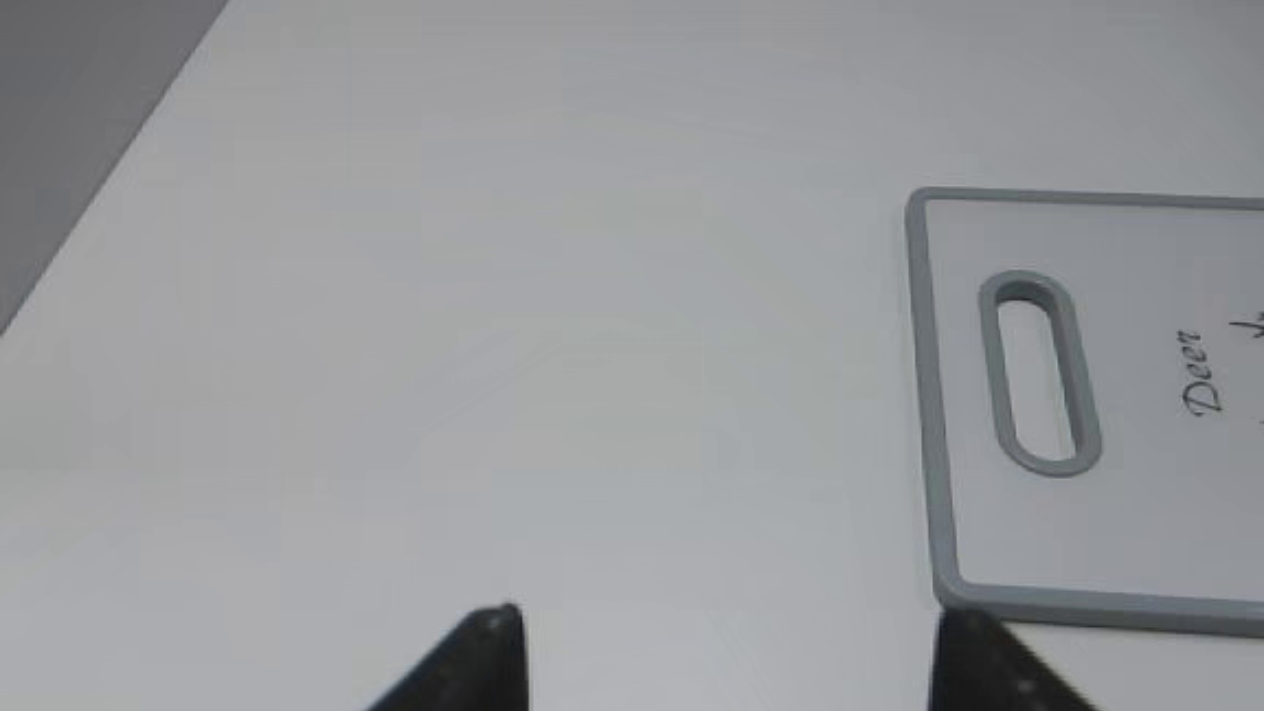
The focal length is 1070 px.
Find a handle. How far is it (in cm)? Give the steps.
Pixel: (1017, 286)
Edge pixels: (991, 383), (1085, 364)
Size in pixels = √((1085 − 991)² + (383 − 364)²) = 96 px
True size ≈ 4.0 cm
Distance from the camera = focal length × true size ÷ size in pixels = 1070 × 4.0 ÷ 96 = 44.6 cm
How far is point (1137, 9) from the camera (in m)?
0.628
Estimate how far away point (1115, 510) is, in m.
0.397
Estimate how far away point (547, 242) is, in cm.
50.4
